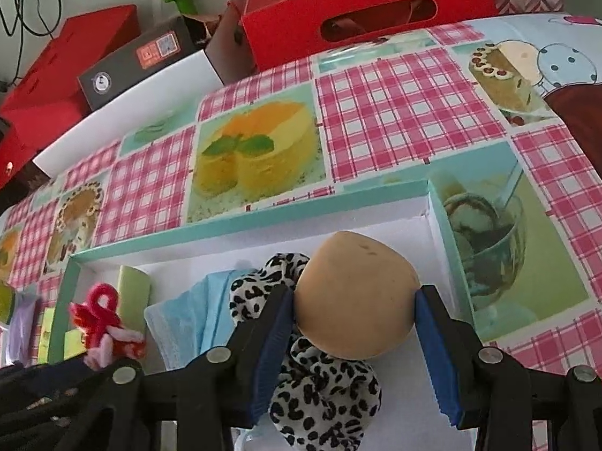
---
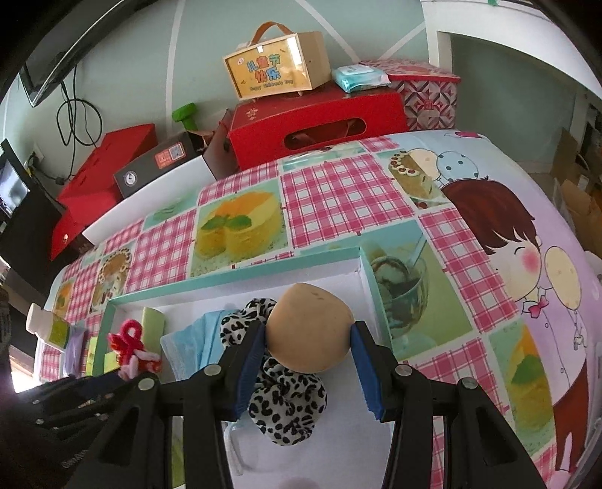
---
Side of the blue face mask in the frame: left.
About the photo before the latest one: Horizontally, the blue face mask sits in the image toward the left.
